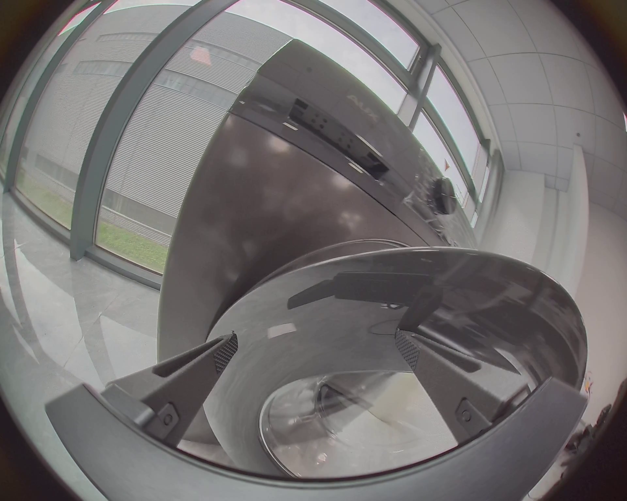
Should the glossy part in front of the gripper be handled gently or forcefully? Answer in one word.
Gently
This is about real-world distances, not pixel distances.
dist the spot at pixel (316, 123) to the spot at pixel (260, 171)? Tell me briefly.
Around 2.8 inches.
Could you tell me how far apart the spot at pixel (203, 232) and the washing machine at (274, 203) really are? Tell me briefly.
Around 2.7 inches, point to point.
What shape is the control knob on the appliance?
Round
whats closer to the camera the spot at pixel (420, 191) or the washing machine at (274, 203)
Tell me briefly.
Going with the washing machine at (274, 203).
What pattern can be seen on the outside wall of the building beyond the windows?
The building's wall is covered in fine parallel lines, like ribbed cladding.
